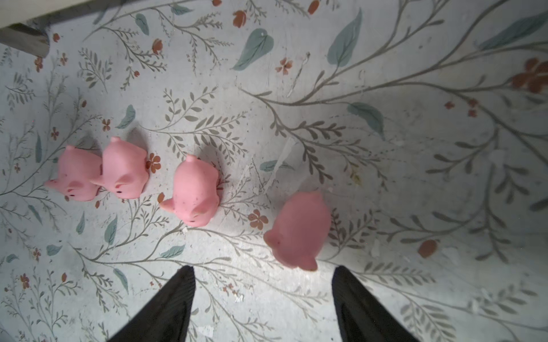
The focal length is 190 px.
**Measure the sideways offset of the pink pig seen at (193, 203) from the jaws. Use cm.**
Left: 4.6 centimeters

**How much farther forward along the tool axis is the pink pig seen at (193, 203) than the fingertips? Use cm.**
4.2 centimeters

